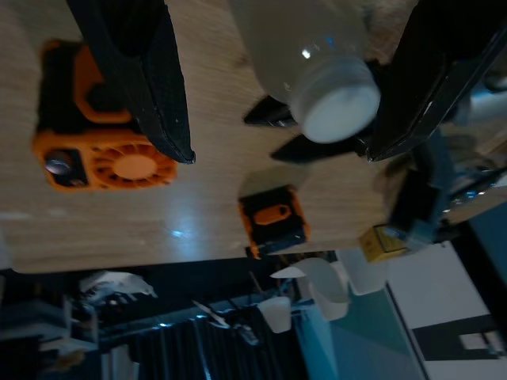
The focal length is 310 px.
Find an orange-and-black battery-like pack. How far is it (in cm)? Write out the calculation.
Position in the image: (272, 214)
Opposite edges: (264, 191), (280, 249)
Apparent size = √((280 - 264)² + (249 - 191)²) = 60 px
Actual size ≈ 8.3 cm
Distance = focal length × actual size / apparent size = 310 × 8.3 / 60 = 42.9 cm
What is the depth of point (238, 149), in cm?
34.0
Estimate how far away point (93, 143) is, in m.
0.168
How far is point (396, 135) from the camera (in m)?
0.091
